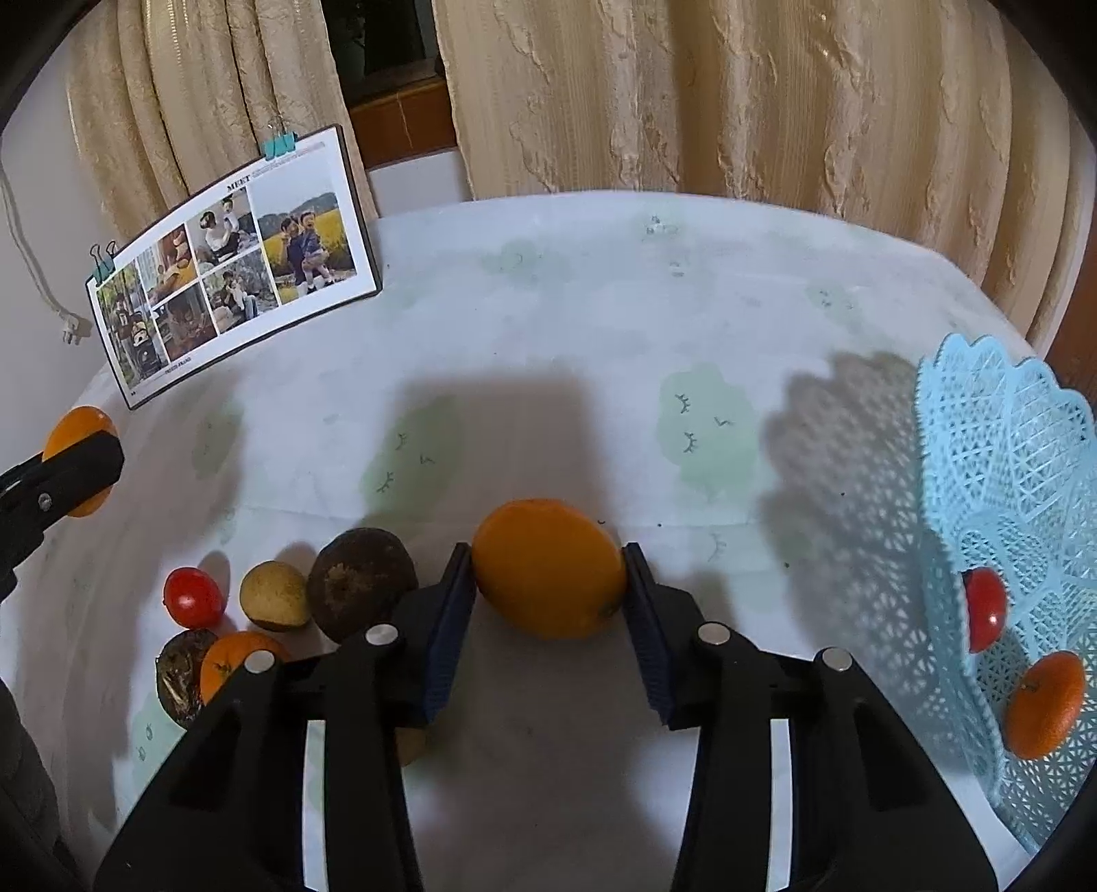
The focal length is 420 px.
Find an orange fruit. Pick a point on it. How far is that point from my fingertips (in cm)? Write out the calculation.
Where the fingertips would meet: at (547, 566), depth: about 12.9 cm
Orange fruit: at (550, 571), depth: about 10.2 cm
Forward = object depth - fingertip depth = 10.2 - 12.9 = -2.7 cm
Right of the fingertips: about 0.0 cm
Down from the fingertips: about -0.7 cm
Straight-line distance = sqrt(forward^2 + right^2 + down^2) = sqrt((-2.7)^2 + 0.0^2 + (-0.7)^2) = 2.8 cm
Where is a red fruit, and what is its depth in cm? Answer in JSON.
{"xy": [196, 602], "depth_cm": 11.6}
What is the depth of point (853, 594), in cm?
10.8
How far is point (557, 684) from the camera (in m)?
0.11
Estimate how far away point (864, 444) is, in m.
0.15
